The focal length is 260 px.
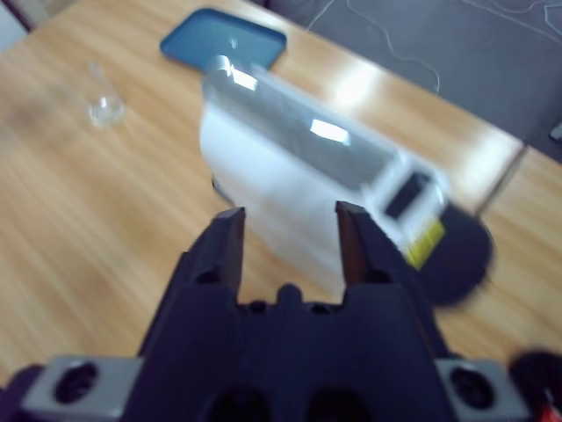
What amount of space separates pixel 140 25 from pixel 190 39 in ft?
0.46

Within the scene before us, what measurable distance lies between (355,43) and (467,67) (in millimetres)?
683

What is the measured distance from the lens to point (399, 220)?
169 millimetres

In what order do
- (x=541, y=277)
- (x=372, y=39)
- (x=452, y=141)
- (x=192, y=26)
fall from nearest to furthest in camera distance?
1. (x=541, y=277)
2. (x=452, y=141)
3. (x=192, y=26)
4. (x=372, y=39)

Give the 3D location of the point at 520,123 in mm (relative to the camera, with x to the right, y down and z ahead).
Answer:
(1254, -538, 1379)

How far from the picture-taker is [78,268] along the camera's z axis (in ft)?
1.25

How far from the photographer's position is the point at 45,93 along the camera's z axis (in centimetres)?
51.1

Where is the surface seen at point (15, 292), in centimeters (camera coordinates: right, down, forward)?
(-40.1, 10.2, 36.9)

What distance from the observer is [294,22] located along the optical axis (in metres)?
1.67

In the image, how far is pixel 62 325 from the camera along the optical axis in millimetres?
353

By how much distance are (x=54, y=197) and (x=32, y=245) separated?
0.275 ft

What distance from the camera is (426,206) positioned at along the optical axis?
16.9 centimetres

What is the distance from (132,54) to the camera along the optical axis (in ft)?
1.79

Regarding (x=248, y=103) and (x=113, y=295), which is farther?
(x=113, y=295)

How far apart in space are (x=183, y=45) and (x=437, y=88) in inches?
57.64

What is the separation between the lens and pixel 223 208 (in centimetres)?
41.2

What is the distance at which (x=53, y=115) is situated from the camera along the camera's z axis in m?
0.49

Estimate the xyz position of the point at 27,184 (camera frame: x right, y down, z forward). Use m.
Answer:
(-0.446, -0.067, 0.434)

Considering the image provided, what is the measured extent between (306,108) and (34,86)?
0.66 meters

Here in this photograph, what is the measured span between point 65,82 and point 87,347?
524 mm

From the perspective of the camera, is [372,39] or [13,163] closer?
[13,163]

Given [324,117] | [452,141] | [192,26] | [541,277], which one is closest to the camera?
[324,117]

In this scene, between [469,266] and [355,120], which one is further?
[355,120]
